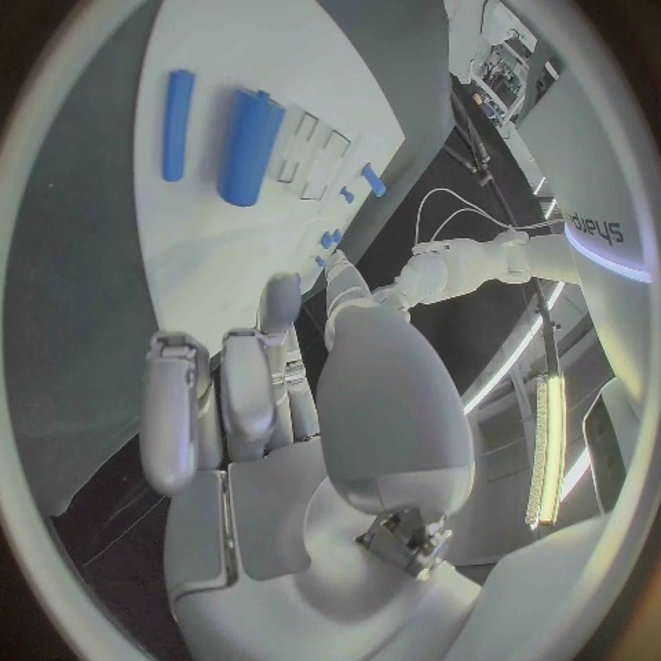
Is the cylinders @ (x=249, y=146) more than 5.6 centimetres from where the picture was taken?
Answer: Yes
What's the camera's distance to the point at (x=482, y=317)?
Answer: I'd estimate 77.1 centimetres.
Of the two, the point at (x=216, y=249) and the point at (x=415, y=280), which is closest to the camera?
Answer: It's the point at (x=216, y=249).
Could you estimate how far the point at (x=372, y=274) is from the camera?
Answer: Depth: 79.6 centimetres.
Tell me the distance from the viewpoint to the point at (x=426, y=164).
Answer: The camera is 47.6 centimetres from the point at (x=426, y=164).
What's the z-distance of the point at (x=302, y=172) from the camera?
Answer: Close to 15.2 centimetres.
Need depth of the point at (x=368, y=160) from the camera.
Answer: Somewhere near 23.9 centimetres.
